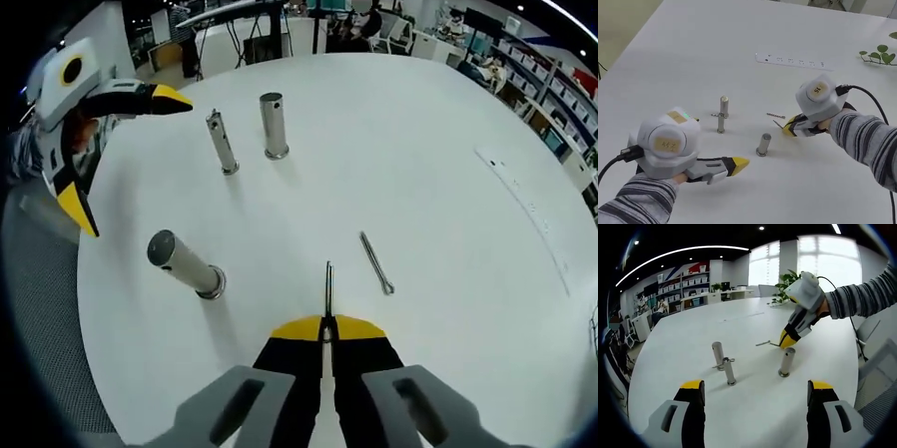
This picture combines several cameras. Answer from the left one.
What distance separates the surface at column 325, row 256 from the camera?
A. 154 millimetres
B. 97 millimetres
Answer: A
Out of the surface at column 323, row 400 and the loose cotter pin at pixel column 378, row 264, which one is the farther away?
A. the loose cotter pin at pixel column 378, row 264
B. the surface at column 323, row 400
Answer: A
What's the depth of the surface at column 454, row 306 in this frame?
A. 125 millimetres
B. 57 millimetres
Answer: A
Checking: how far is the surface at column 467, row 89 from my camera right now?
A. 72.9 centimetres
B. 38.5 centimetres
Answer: B
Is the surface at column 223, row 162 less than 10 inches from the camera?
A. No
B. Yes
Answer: B
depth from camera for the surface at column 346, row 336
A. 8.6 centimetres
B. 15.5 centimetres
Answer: A
